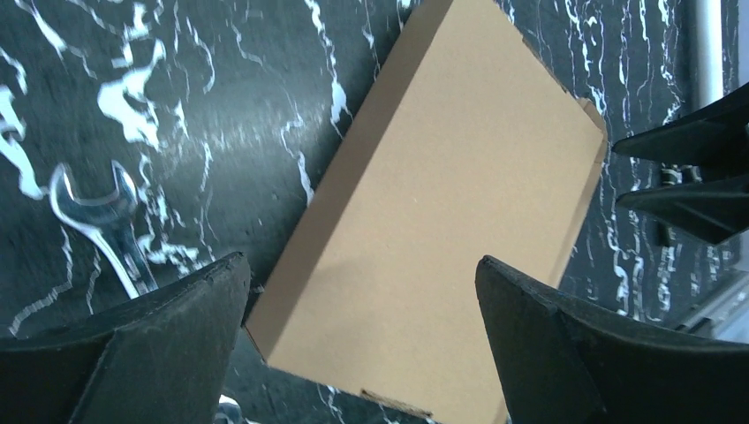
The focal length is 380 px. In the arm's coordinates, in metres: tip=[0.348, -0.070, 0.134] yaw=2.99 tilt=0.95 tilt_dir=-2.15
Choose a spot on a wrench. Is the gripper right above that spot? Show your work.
Wrench: at (100, 216)
Spot straight below the gripper: (273, 236)
Error right in the picture ≈ -0.094 m
Error up in the picture ≈ 0.015 m
Picture right, in the arm's axes = (cos(yaw), sin(yaw)) = (cos(2.99), sin(2.99)) = (-0.989, 0.151)
Picture up, in the arm's axes = (-sin(yaw), cos(yaw)) = (-0.151, -0.989)
Move = error right * picture right + error up * picture up = -0.094 * (-0.989, 0.151) + 0.015 * (-0.151, -0.989) = (0.091, -0.029) m
New position = tip + move = (0.348, -0.070) + (0.091, -0.029) = (0.439, -0.099) m
Distance to move = sqrt(0.091^2 + (-0.029)^2) = 0.096 m
Lined up (within 0.02 m)? 0.096 >= 0.02, so no
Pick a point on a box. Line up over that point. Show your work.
Box: at (461, 178)
Spot straight below the gripper: (273, 236)
Error right in the picture ≈ 0.101 m
Error up in the picture ≈ 0.038 m
Picture right, in the arm's axes = (cos(yaw), sin(yaw)) = (cos(2.99), sin(2.99)) = (-0.989, 0.151)
Picture up, in the arm's axes = (-sin(yaw), cos(yaw)) = (-0.151, -0.989)
Move = error right * picture right + error up * picture up = 0.101 * (-0.989, 0.151) + 0.038 * (-0.151, -0.989) = (-0.106, -0.022) m
New position = tip + move = (0.348, -0.070) + (-0.106, -0.022) = (0.242, -0.092) m
Distance to move = sqrt((-0.106)^2 + (-0.022)^2) = 0.108 m
Lined up to begin with (within 0.02 m)? 0.108 >= 0.02, so no
